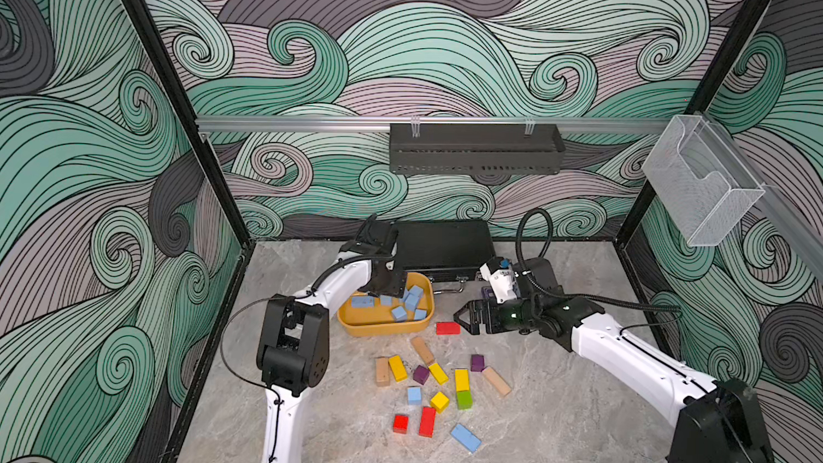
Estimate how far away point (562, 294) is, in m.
0.669
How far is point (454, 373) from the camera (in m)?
0.940
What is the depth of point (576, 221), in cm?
124.3
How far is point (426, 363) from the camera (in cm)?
96.2
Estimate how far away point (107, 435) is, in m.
0.726
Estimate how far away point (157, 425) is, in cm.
86.3
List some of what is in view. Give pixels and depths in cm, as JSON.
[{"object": "green cube", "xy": [465, 400], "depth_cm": 90.8}, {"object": "yellow cube", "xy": [440, 401], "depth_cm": 88.4}, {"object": "red cube", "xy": [400, 423], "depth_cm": 86.7}, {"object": "yellow block", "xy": [436, 372], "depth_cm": 94.2}, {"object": "red long block", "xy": [427, 414], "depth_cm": 88.6}, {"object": "purple cube", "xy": [421, 374], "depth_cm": 93.1}]
